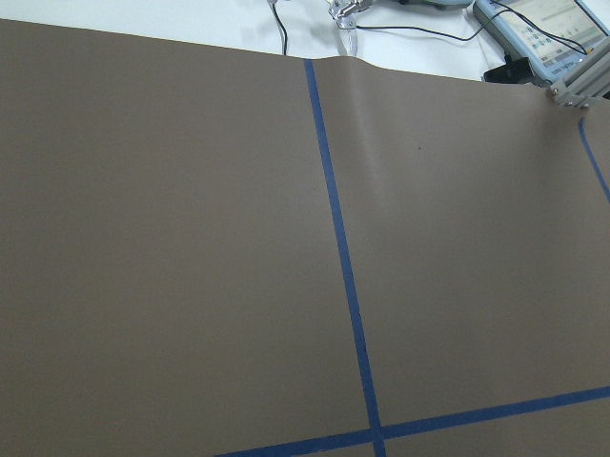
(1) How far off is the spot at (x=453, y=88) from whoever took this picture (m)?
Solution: 0.571m
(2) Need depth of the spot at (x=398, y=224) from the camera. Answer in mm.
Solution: 454mm
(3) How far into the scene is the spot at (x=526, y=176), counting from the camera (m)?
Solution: 0.545m
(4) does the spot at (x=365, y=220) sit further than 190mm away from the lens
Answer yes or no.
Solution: Yes
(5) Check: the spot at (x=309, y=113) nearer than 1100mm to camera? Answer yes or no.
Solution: Yes
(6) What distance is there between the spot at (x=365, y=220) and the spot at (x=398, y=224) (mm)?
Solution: 38mm
